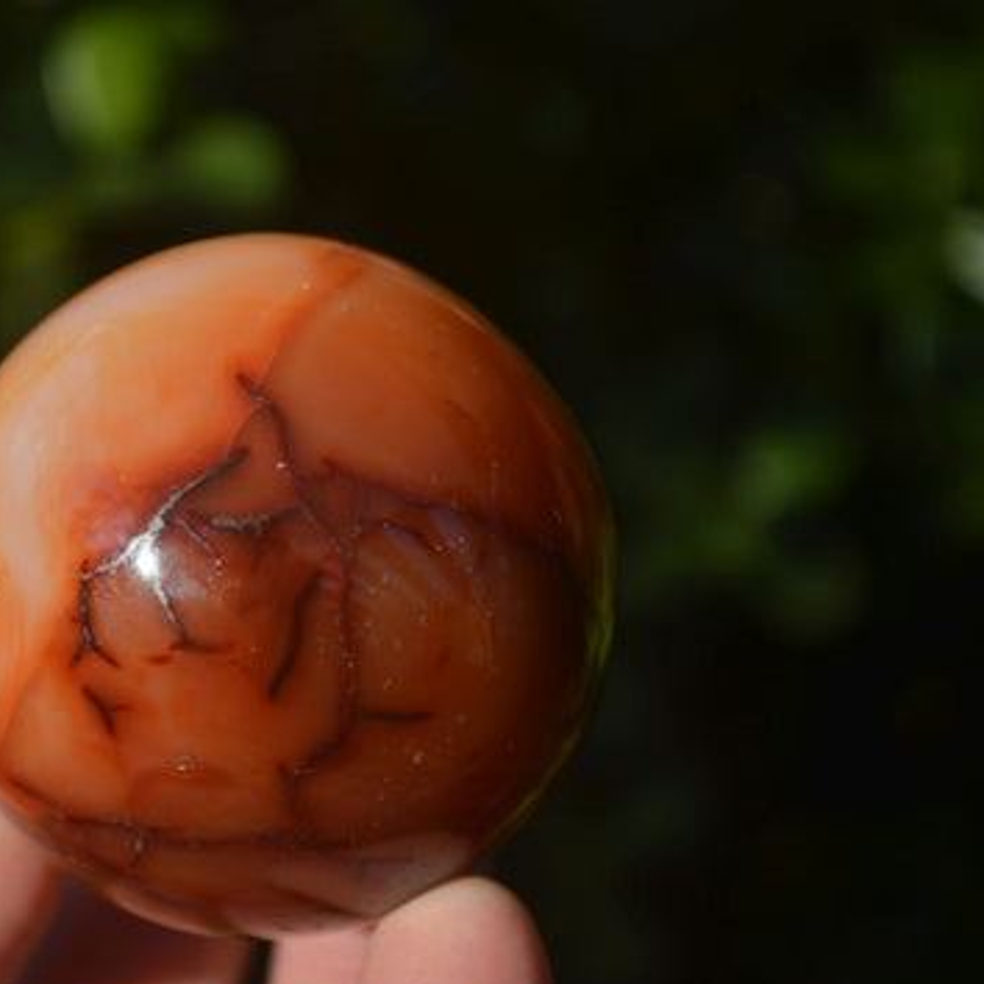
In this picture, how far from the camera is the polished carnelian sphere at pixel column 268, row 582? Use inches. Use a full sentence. From where the picture was taken, the polished carnelian sphere at pixel column 268, row 582 is about 7.6 inches away.
